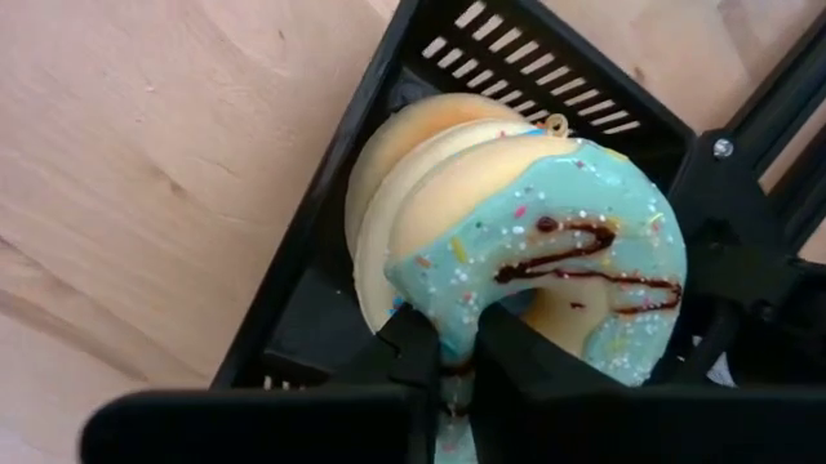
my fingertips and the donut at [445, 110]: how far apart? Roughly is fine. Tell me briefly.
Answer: 6 centimeters.
